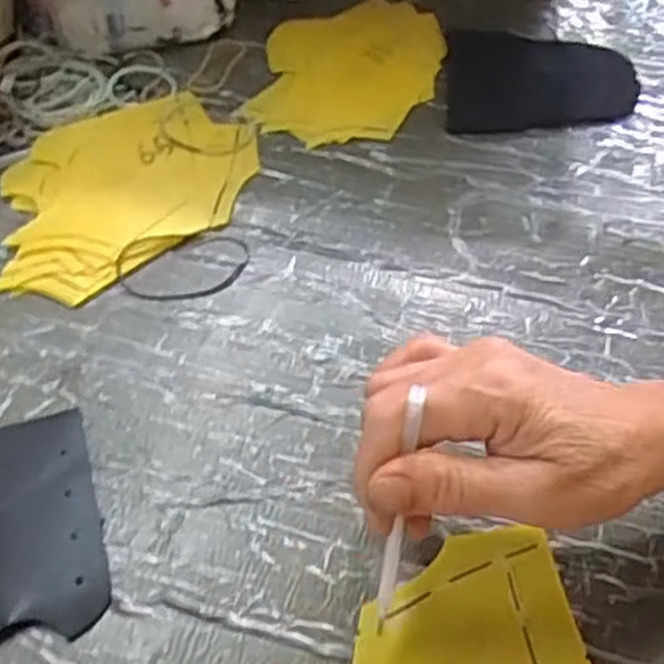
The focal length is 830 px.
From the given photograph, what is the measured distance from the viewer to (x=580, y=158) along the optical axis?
0.497m

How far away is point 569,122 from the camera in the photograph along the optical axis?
0.513m

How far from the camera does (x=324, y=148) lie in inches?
19.77

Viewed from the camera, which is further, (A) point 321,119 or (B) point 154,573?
(A) point 321,119

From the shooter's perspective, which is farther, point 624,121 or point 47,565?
point 624,121

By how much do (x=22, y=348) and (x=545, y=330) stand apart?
10.49 inches

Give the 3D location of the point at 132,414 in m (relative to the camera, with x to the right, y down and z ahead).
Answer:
(-0.095, 0.040, 0.406)

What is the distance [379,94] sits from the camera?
52.3cm

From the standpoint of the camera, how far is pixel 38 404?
409 mm

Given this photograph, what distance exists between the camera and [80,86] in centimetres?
52.9

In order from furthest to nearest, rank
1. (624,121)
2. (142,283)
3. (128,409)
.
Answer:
(624,121) → (142,283) → (128,409)

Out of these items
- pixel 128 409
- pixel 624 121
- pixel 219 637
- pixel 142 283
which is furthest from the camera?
pixel 624 121

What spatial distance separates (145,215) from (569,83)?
282 mm

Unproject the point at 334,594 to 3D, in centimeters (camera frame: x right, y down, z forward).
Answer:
(0.2, 11.1, 35.3)

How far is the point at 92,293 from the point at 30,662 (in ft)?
0.603

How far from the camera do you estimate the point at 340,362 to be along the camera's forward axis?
0.418 metres

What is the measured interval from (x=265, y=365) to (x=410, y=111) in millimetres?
201

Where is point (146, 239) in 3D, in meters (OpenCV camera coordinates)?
(-0.100, -0.051, 0.457)

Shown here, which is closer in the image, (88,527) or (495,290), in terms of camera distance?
(88,527)

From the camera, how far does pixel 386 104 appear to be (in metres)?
0.519

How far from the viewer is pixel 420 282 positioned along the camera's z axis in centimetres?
44.5

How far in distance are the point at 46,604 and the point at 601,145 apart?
393 mm

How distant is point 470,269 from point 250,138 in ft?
0.527
